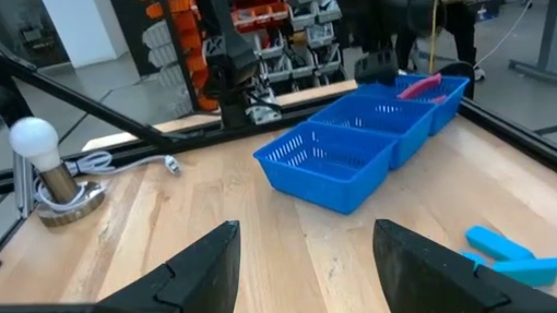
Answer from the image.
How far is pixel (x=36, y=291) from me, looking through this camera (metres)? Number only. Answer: 0.396
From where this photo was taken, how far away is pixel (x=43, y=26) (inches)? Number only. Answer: 193.2
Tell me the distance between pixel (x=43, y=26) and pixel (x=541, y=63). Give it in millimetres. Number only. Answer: 5837
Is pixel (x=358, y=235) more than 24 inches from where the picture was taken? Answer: no
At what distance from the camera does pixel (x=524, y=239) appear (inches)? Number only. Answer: 13.1
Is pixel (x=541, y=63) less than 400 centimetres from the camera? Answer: yes
